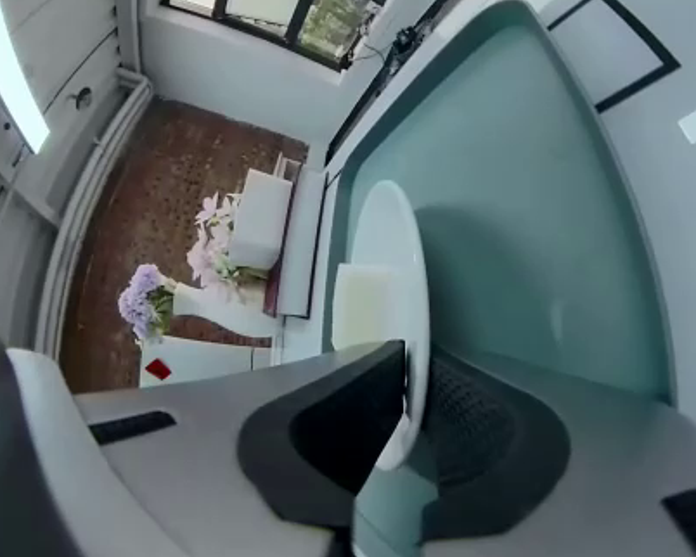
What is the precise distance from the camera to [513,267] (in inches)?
3.75

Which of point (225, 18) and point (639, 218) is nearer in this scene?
point (639, 218)

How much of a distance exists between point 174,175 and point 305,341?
10.538 feet

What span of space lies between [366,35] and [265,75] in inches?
46.86

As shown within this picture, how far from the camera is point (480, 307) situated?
11.2 cm

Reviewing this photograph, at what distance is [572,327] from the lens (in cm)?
7.0

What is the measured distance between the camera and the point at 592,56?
0.174ft

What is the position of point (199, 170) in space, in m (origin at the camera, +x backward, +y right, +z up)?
(-2.796, -1.757, 1.146)

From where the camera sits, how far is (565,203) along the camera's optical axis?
7.2cm

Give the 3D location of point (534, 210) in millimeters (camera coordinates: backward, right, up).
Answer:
(-86, 74, 25)

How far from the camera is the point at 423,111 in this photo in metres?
0.169

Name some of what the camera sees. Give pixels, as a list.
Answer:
- food (360, 305)

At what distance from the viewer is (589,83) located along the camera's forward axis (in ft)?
0.191

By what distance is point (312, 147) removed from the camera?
11.127 ft

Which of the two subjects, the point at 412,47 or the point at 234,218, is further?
the point at 412,47

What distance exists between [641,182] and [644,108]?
30 mm

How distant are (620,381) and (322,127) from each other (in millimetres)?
3599

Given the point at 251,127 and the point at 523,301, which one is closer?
the point at 523,301
